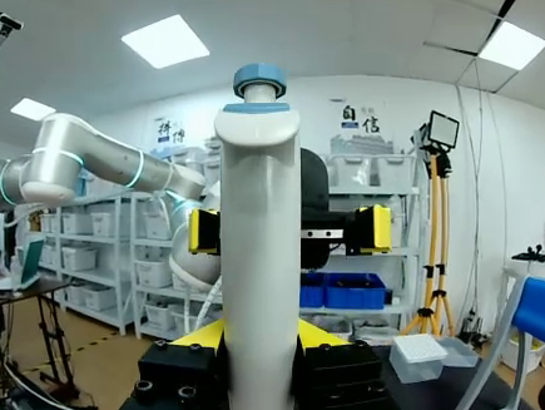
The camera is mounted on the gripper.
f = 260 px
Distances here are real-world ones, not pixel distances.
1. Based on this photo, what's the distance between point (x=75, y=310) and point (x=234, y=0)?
Around 11.9ft.
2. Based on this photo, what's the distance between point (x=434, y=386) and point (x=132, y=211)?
Around 7.9ft.
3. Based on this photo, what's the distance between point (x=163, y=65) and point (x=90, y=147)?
Around 7.2ft.
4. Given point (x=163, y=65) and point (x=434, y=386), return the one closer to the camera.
Point (x=434, y=386).
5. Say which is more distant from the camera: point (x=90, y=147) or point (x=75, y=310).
Point (x=75, y=310).
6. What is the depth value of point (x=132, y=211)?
Around 7.0ft.
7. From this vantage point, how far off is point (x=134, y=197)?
Around 7.1ft.
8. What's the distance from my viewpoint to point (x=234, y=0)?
Around 4.8ft.
